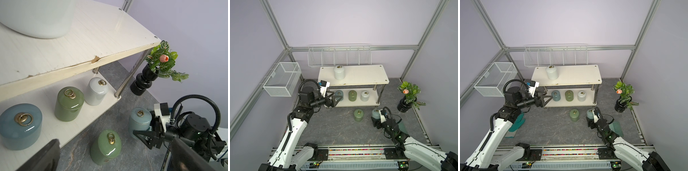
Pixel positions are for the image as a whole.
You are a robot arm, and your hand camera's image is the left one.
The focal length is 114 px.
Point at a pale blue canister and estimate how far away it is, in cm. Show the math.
Location: (140, 121)
Opposite edges: (129, 121), (149, 125)
Span in pixels = √((149 - 129)² + (125 - 121)²) = 20 px
Physical span ≈ 7.2 cm
Depth = focal length × physical span / span in pixels = 114 × 7.2 / 20 = 41.0 cm
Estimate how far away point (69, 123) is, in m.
0.356
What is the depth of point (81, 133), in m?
0.417
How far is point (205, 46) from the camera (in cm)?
60.3
